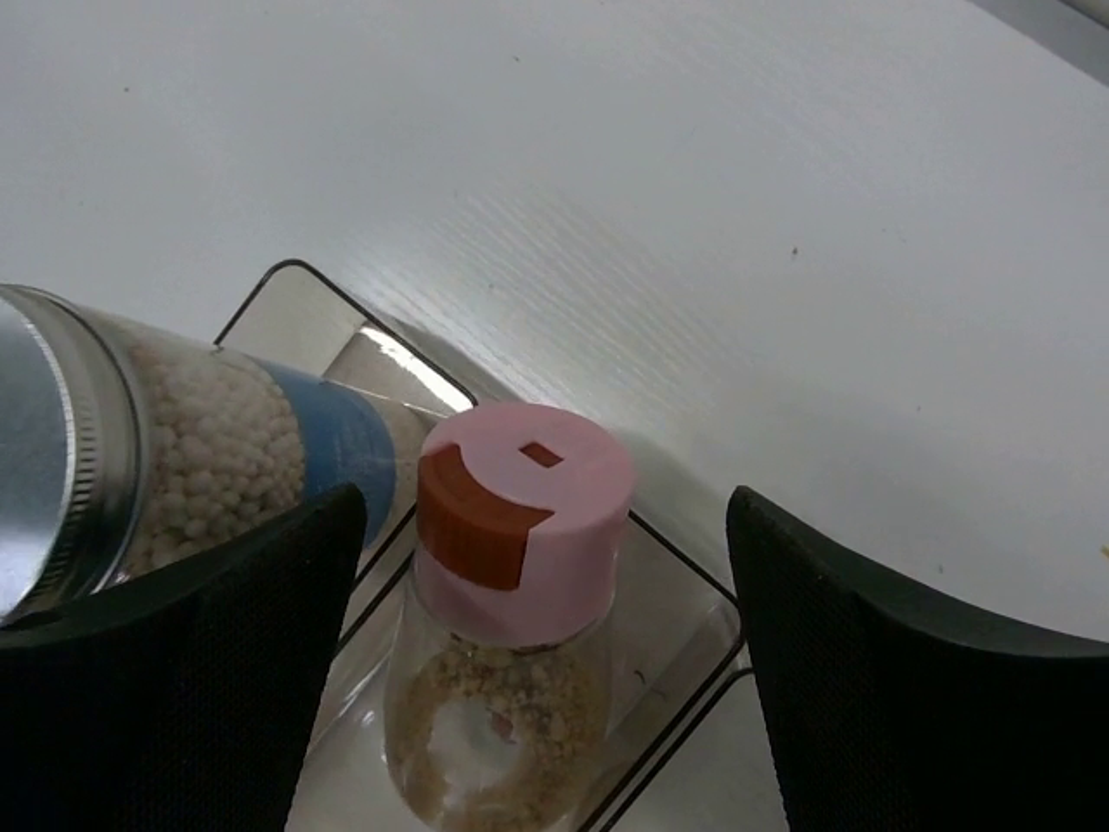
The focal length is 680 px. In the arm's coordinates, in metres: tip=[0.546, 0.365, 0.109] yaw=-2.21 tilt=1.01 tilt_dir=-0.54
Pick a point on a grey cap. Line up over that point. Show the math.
Grey cap: at (71, 458)
Going straight down, the gripper lands at: (543, 498)
Error right in the picture ≈ -0.052 m
Error up in the picture ≈ 0.005 m
Picture right, in the arm's axes = (cos(yaw), sin(yaw)) = (cos(-2.21), sin(-2.21)) = (-0.597, -0.803)
Picture up, in the arm's axes = (-sin(yaw), cos(yaw)) = (0.803, -0.597)
Move = error right × picture right + error up × picture up = -0.052 × (-0.597, -0.803) + 0.005 × (0.803, -0.597) = (0.035, 0.039) m
Target = tip + move = (0.546, 0.365) + (0.035, 0.039) = (0.581, 0.404) m
Distance to move = √(0.035² + 0.039²) = 0.052 m
Already lined up (within 0.02 m)? 0.052 ≥ 0.02, so no
